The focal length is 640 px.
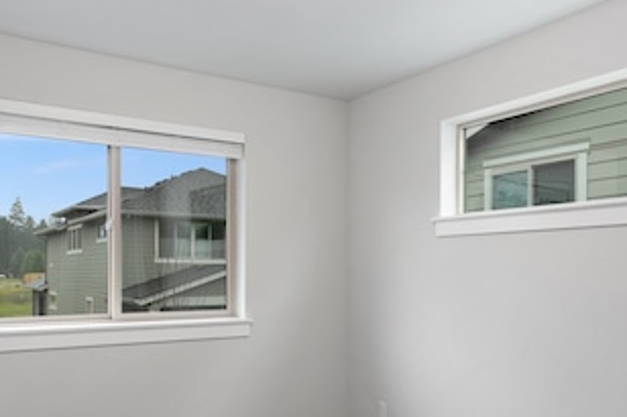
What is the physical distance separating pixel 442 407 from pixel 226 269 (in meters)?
1.62

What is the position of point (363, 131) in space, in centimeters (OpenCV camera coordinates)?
(35, -51, 434)

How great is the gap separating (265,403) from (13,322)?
5.07ft

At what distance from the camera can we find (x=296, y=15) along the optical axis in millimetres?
3076

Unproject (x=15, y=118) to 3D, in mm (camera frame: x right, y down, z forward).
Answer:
(-1504, -439, 3402)

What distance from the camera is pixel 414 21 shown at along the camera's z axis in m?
3.10

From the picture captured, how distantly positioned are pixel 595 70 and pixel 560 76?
19 centimetres

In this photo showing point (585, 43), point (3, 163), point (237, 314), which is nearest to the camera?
point (585, 43)

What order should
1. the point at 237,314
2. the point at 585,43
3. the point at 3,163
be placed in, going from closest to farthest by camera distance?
the point at 585,43 < the point at 3,163 < the point at 237,314

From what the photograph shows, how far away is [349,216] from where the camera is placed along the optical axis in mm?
4424

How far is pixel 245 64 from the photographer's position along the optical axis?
3.79m

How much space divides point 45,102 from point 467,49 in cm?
223

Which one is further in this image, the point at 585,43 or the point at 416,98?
the point at 416,98

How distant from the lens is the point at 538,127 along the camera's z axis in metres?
3.27

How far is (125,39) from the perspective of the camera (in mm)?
3440

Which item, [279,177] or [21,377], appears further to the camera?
[279,177]

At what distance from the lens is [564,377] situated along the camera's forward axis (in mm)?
2849

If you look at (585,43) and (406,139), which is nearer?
(585,43)

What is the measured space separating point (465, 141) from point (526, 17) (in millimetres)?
868

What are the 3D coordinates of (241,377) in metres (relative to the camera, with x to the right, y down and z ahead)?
(-0.45, 1.07, 3.93)

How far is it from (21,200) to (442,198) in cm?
231

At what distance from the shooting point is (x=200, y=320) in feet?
12.6

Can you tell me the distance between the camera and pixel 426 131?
380cm
